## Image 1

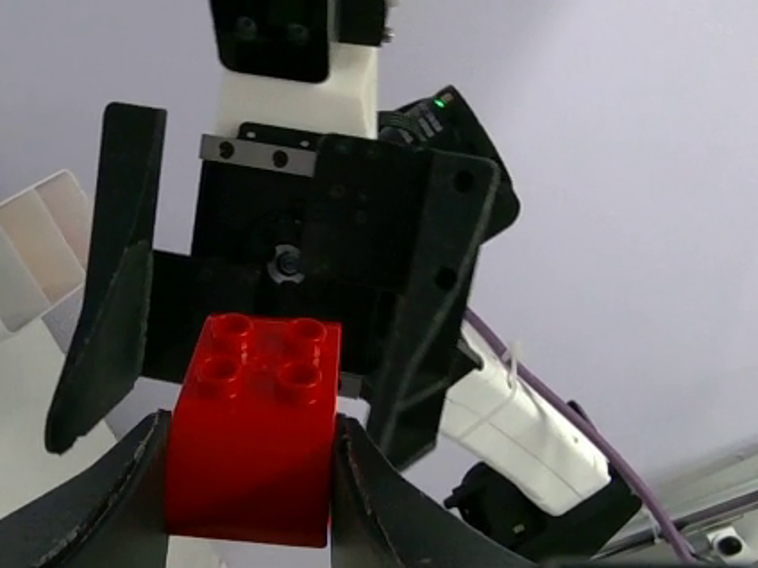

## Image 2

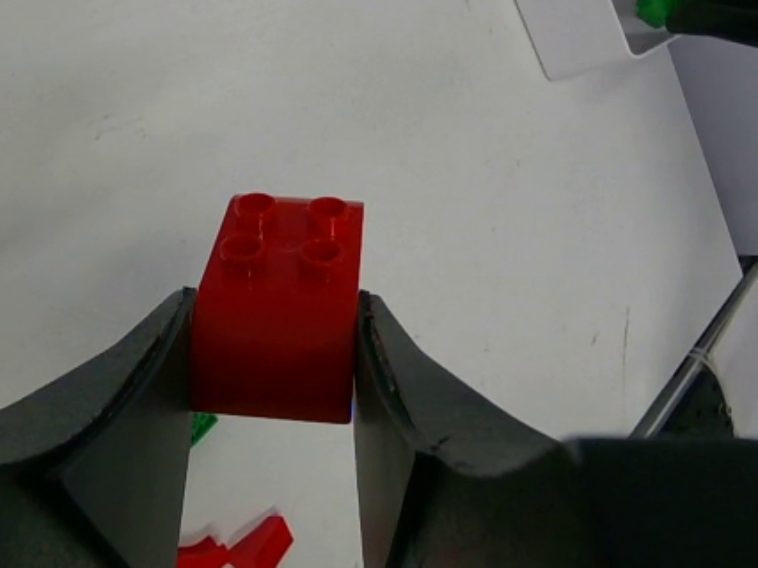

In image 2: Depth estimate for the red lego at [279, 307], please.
131 mm
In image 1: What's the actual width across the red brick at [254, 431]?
31 mm
